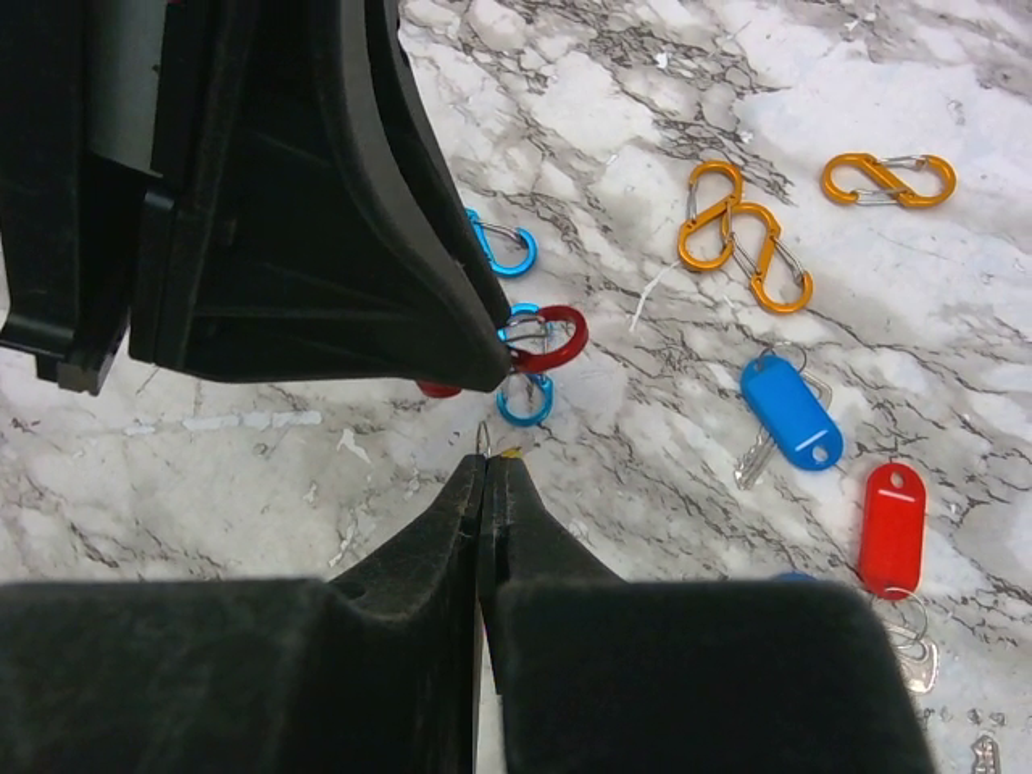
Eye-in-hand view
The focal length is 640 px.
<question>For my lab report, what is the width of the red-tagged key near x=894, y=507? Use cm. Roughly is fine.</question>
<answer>Approx. 2 cm</answer>
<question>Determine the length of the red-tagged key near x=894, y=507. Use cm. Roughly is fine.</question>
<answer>Approx. 5 cm</answer>
